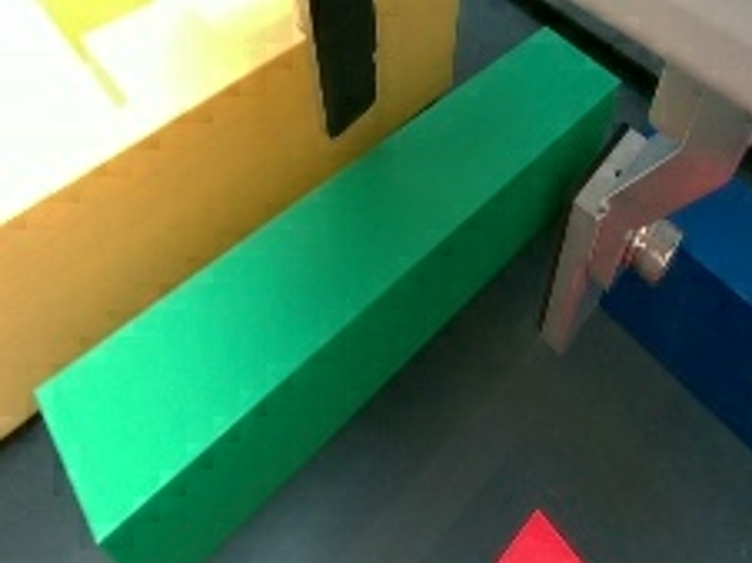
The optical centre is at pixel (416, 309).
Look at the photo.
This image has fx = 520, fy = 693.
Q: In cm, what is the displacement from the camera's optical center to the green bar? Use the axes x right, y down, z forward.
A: (-5.7, 2.1, 11.9)
